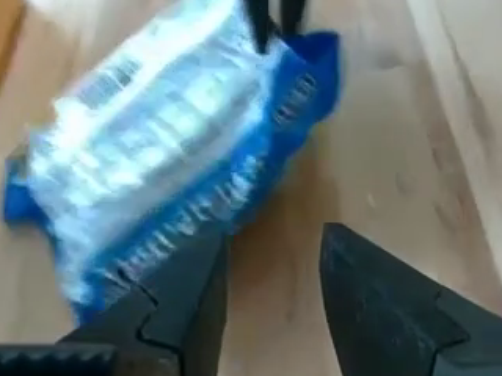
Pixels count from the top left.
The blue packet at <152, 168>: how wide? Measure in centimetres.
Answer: 10.6
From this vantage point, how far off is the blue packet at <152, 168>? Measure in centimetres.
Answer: 16.2
